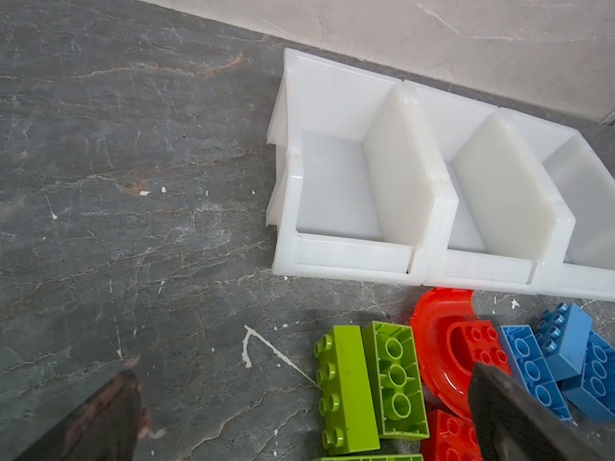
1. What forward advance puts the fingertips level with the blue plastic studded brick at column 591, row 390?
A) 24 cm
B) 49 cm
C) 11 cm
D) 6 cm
C
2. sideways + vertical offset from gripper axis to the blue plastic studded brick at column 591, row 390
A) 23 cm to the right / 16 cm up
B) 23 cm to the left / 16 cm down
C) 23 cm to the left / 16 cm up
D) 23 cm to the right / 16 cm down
D
